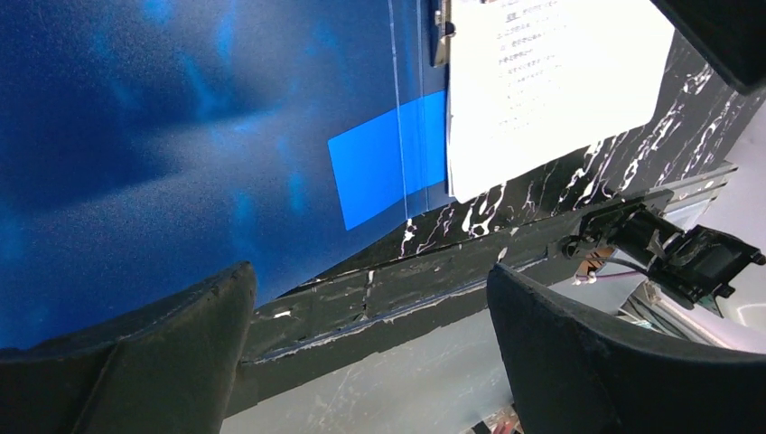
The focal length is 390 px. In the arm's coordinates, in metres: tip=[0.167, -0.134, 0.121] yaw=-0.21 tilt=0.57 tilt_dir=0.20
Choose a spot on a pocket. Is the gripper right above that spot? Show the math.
Pocket: pixel (387, 159)
Spot straight below the gripper: (279, 155)
Offset right in the picture ≈ 0.071 m
Offset up in the picture ≈ -0.022 m
Picture right, in the arm's axes = (cos(yaw), sin(yaw)) = (cos(-0.21), sin(-0.21)) = (0.978, -0.208)
Picture up, in the arm's axes = (-sin(yaw), cos(yaw)) = (0.208, 0.978)
Move = offset right · picture right + offset up · picture up = 0.071 · (0.978, -0.208) + (-0.022) · (0.208, 0.978) = (0.065, -0.036) m
Target = tip + move = (0.167, -0.134) + (0.065, -0.036) = (0.232, -0.170) m
Distance to move = √(0.065² + (-0.036)²) = 0.074 m
Lined up (within 0.02 m)? 0.074 ≥ 0.02, so no
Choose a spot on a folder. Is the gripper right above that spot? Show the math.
Folder: pixel (182, 136)
Spot straight below the gripper: (279, 155)
Offset right in the picture ≈ -0.046 m
Offset up in the picture ≈ 0.022 m
Picture right, in the arm's axes = (cos(yaw), sin(yaw)) = (cos(-0.21), sin(-0.21)) = (0.978, -0.208)
Picture up, in the arm's axes = (-sin(yaw), cos(yaw)) = (0.208, 0.978)
Move = offset right · picture right + offset up · picture up = -0.046 · (0.978, -0.208) + 0.022 · (0.208, 0.978) = (-0.040, 0.031) m
Target = tip + move = (0.167, -0.134) + (-0.040, 0.031) = (0.127, -0.103) m
Distance to move = √((-0.040)² + 0.031²) = 0.051 m
Lined up (within 0.02 m)? 0.051 ≥ 0.02, so no
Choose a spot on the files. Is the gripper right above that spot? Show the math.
Files: pixel (543, 81)
Spot straight below the gripper: (279, 155)
Offset right in the picture ≈ 0.200 m
Offset up in the picture ≈ 0.011 m
Picture right, in the arm's axes = (cos(yaw), sin(yaw)) = (cos(-0.21), sin(-0.21)) = (0.978, -0.208)
Picture up, in the arm's axes = (-sin(yaw), cos(yaw)) = (0.208, 0.978)
Move = offset right · picture right + offset up · picture up = 0.200 · (0.978, -0.208) + 0.011 · (0.208, 0.978) = (0.198, -0.031) m
Target = tip + move = (0.167, -0.134) + (0.198, -0.031) = (0.365, -0.165) m
Distance to move = √(0.198² + (-0.031)²) = 0.200 m
Lined up (within 0.02 m)? 0.200 ≥ 0.02, so no
